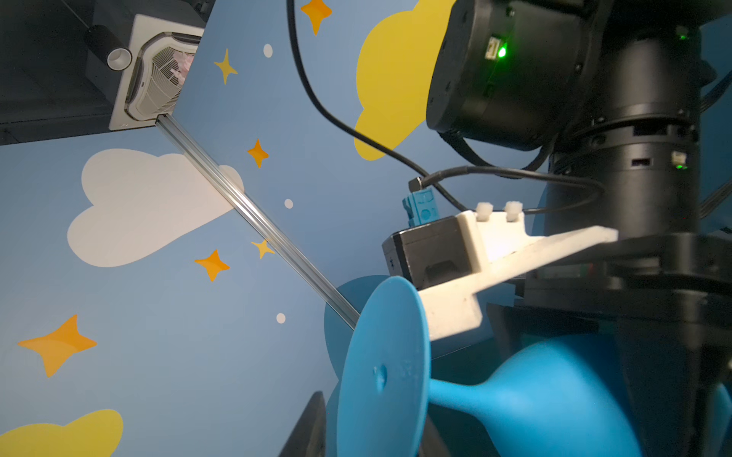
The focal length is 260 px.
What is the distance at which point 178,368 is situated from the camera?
0.447 metres

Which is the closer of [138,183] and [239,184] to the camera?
[138,183]

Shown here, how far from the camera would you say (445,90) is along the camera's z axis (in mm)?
131

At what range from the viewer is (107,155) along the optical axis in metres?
0.520

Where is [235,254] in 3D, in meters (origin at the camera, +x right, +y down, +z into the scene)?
(-0.305, 0.002, 0.628)

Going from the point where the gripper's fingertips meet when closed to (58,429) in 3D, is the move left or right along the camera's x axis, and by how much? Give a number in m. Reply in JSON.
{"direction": "left", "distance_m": 0.386}

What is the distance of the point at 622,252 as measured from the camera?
9.9cm

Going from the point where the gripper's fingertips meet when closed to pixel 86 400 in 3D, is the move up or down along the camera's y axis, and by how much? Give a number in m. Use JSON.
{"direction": "down", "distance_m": 0.136}

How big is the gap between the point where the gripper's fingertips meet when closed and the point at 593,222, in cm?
12.7

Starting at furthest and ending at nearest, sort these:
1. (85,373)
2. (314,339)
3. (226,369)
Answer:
(314,339) > (226,369) > (85,373)

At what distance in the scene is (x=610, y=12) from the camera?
0.099 meters

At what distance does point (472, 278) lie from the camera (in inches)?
3.82

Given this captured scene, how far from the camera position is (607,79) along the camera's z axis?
0.110 m

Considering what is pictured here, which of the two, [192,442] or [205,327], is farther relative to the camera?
[205,327]

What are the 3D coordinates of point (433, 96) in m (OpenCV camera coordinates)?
(0.042, -0.084, 0.147)

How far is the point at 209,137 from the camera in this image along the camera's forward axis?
64.4 centimetres

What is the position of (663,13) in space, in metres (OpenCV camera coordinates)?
(0.115, -0.086, 0.099)

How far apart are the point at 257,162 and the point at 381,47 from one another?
0.374m

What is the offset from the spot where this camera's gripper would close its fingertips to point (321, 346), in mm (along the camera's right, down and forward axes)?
(-103, 181, 600)

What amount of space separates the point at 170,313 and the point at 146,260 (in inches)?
4.20

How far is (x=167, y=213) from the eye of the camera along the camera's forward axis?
0.555 m

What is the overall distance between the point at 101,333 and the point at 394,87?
0.634m

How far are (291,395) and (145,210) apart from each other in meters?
0.474

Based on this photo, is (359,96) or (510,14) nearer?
(510,14)

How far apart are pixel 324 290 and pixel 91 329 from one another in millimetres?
483

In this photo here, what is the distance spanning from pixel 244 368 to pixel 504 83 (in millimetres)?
584

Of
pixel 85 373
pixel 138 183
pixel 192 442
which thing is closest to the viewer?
pixel 85 373
